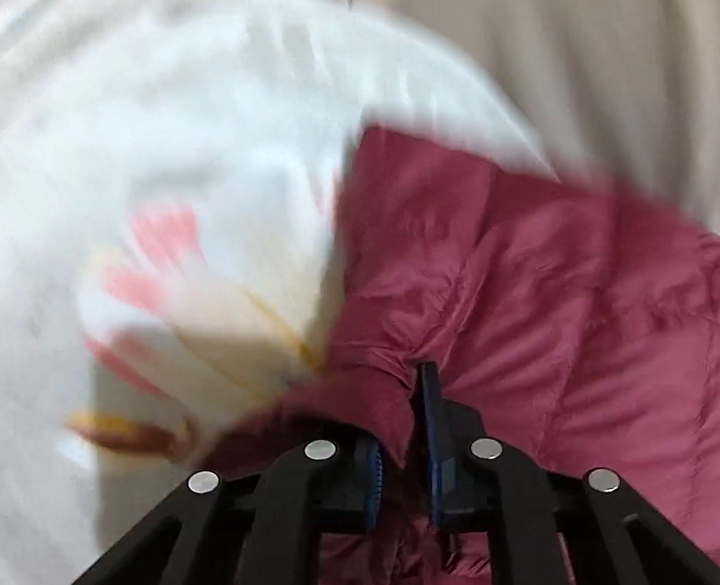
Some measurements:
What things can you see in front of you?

I can see a maroon quilted fabric item, a white floral fabric item, a beige cloth and black gripper jaws.

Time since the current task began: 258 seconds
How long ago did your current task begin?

The current task began 258 seconds ago.

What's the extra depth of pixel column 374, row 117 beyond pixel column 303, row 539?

Pixel column 374, row 117 sits deeper in the scene than pixel column 303, row 539, by 18.6 centimetres.

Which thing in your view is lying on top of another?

The maroon quilted fabric is lying partly on the white fabric with the flower print.

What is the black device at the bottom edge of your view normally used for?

It is normally used for gripping and holding objects.

